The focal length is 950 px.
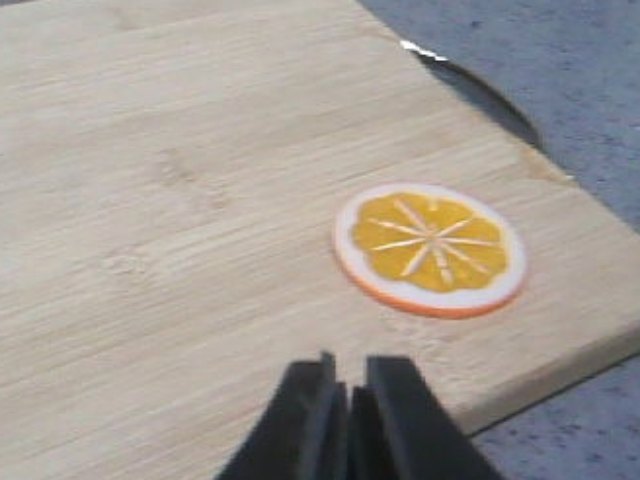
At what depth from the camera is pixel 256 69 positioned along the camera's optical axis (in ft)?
1.184

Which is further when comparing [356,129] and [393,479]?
[356,129]

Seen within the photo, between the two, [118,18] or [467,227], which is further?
[118,18]

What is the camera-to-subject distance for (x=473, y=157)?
1.072 ft

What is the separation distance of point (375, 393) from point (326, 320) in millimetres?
154

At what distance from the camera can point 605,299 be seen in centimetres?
27.9

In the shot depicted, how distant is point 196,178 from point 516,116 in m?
0.135

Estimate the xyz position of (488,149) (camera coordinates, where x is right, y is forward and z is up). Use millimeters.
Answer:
(59, 331, 32)

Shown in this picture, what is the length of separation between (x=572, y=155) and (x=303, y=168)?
111 millimetres

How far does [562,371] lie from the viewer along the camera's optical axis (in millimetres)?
265

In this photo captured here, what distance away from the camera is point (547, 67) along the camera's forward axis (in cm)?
40.9

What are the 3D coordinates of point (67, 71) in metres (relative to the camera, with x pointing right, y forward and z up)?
(-0.092, 0.350, 0.062)

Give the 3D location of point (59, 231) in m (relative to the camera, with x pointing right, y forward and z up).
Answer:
(-0.077, 0.287, 0.003)

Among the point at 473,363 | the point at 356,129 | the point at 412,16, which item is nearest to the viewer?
the point at 473,363

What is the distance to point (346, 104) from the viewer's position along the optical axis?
0.347 m

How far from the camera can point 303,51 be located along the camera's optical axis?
0.373 meters

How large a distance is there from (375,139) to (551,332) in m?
0.099

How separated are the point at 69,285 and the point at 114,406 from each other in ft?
0.145

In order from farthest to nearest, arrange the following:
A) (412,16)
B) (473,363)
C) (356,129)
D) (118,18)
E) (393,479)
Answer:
(412,16)
(118,18)
(356,129)
(473,363)
(393,479)

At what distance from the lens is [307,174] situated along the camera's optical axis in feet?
1.030

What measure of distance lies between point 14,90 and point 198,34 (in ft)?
0.252

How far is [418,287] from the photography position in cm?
27.3

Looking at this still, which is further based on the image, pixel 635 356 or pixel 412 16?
pixel 412 16
